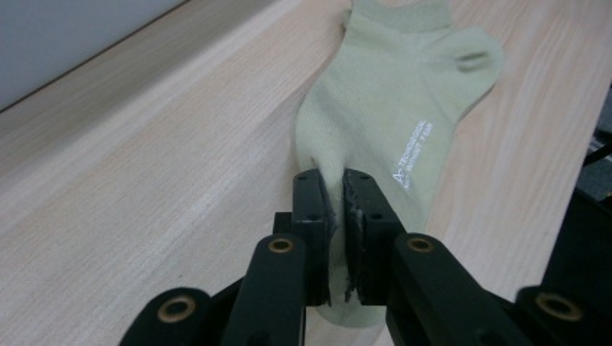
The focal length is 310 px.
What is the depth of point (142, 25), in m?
0.161
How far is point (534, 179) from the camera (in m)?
0.173
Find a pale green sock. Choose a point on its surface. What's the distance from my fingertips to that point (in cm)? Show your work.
Where the fingertips would meet: at (332, 193), depth ≈ 11.4 cm
Pale green sock: at (410, 72), depth ≈ 17.7 cm
Forward = object depth - fingertip depth = 17.7 - 11.4 = 6.3 cm
Right of the fingertips ≈ 5.0 cm
Down from the fingertips ≈ -6.4 cm
Distance = sqrt(forward^2 + right^2 + down^2) = sqrt(6.3^2 + 5.0^2 + (-6.4)^2) = 10.3 cm
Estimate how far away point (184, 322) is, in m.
0.054
